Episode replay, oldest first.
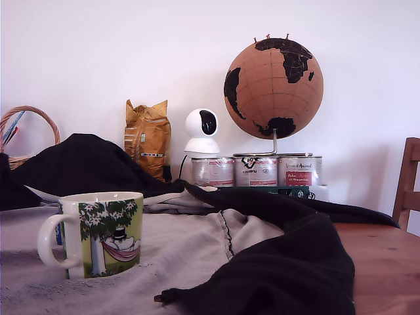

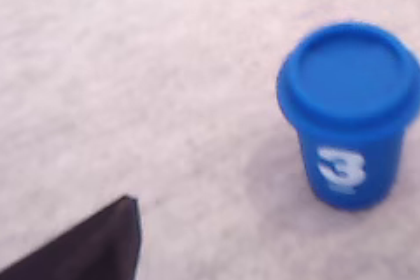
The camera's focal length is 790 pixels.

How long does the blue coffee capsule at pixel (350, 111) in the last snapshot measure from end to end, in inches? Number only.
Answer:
1.8
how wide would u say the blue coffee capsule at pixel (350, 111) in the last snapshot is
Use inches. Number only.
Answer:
1.3
